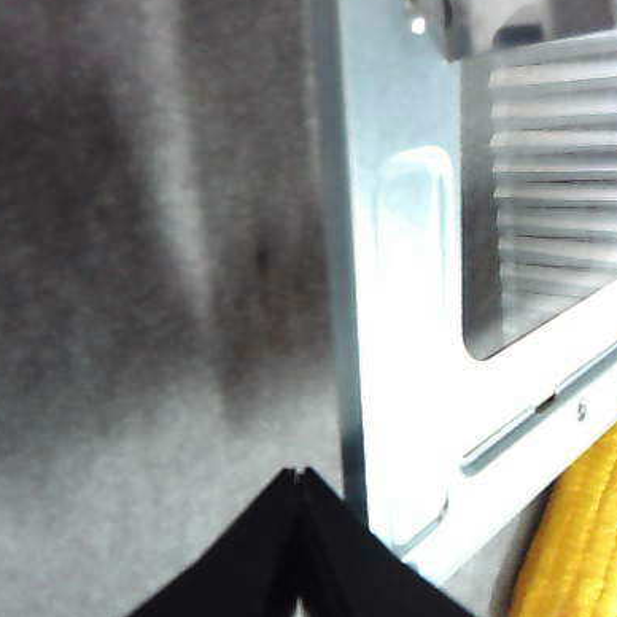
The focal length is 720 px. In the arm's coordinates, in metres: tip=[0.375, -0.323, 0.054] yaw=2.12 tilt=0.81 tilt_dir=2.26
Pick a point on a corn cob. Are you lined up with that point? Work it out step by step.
Corn cob: at (593, 511)
Where the gripper would land if lowered straight down: (173, 460)
Gap right in the picture ≈ 0.185 m
Gap up in the picture ≈ -0.076 m
Picture right, in the arm's axes = (cos(yaw), sin(yaw)) = (cos(2.12), sin(2.12)) = (-0.522, 0.853)
Picture up, in the arm's axes = (-sin(yaw), cos(yaw)) = (-0.853, -0.522)
Move = gap right · picture right + gap up · picture up = 0.185 · (-0.522, 0.853) + (-0.076) · (-0.853, -0.522) = (-0.032, 0.197) m
Goal = tip + move = (0.375, -0.323) + (-0.032, 0.197) = (0.343, -0.126) m
Length of the move = √((-0.032)² + 0.197²) = 0.200 m
Lined up (within 0.02 m)? 0.200 ≥ 0.02, so no
